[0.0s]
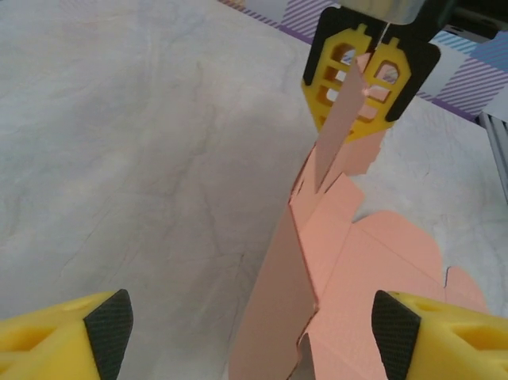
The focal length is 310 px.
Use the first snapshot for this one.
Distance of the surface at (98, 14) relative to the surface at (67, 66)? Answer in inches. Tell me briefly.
About 5.8 inches apart.
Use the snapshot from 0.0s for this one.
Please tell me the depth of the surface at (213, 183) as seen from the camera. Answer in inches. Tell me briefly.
11.5 inches or so.
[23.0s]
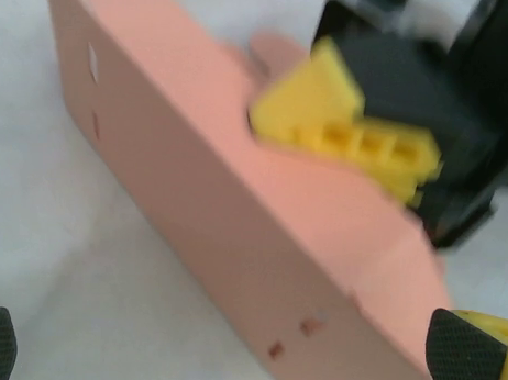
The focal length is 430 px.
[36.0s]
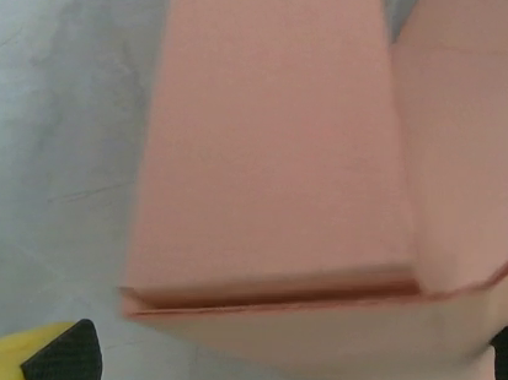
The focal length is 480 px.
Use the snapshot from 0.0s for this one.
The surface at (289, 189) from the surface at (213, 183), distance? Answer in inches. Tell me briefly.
About 3.0 inches, straight-line.
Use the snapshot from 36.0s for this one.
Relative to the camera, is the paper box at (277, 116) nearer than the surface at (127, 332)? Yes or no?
Yes
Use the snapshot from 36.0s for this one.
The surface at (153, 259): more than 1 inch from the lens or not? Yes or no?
Yes
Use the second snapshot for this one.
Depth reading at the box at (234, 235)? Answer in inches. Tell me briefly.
Roughly 6.6 inches.
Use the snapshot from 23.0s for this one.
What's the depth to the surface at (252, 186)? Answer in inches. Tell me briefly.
Approximately 5.6 inches.
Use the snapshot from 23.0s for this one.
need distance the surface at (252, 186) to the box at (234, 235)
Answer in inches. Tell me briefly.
My estimate is 1.2 inches.
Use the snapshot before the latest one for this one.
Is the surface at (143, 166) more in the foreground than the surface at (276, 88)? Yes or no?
No
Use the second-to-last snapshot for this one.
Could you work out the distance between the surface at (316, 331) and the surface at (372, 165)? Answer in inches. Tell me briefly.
It comes to 2.4 inches.
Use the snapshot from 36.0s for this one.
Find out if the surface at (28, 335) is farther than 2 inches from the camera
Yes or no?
Yes
